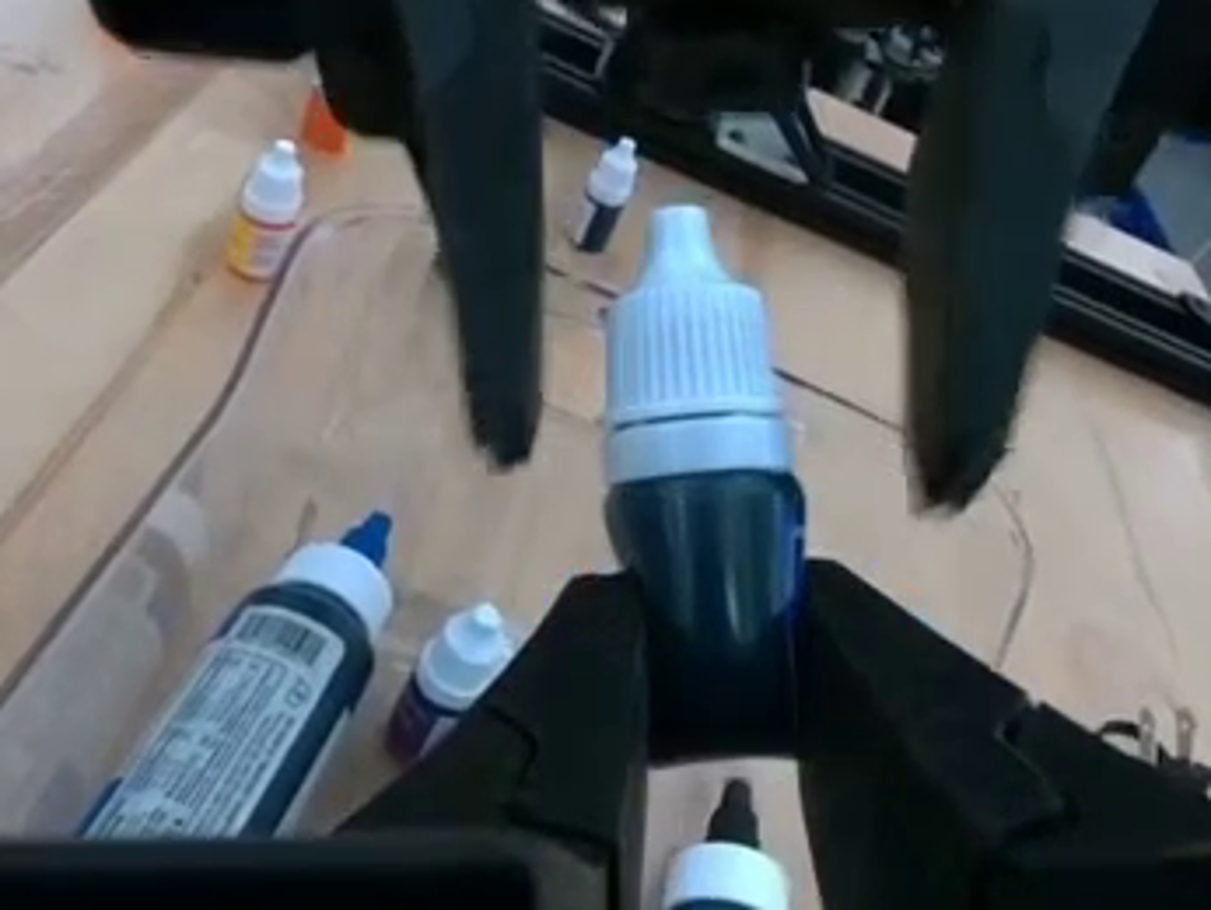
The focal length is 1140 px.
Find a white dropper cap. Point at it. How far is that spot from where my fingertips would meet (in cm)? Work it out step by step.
Where the fingertips would meet: pixel (712, 610), depth ≈ 10.9 cm
White dropper cap: pixel (694, 407), depth ≈ 10.0 cm
Forward = object depth - fingertip depth = 10.0 - 10.9 = -0.9 cm
Right of the fingertips ≈ -0.2 cm
Down from the fingertips ≈ -1.9 cm
Distance = √(forward² + right² + down²) = √((-0.9)² + (-0.2)² + (-1.9)²) = 2.1 cm
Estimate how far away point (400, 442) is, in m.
0.339
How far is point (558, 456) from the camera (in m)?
0.362
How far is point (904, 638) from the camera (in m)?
0.087
